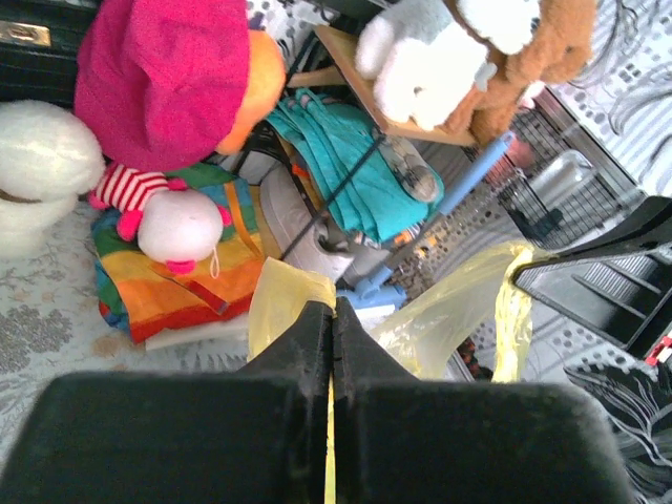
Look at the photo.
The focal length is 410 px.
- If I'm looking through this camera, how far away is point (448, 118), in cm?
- Estimated at 55.5 centimetres.
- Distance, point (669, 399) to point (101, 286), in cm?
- Around 90.9 centimetres, point to point.
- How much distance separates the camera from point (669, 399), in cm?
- Looks like 68.2 centimetres.
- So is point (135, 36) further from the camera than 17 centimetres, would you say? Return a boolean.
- true
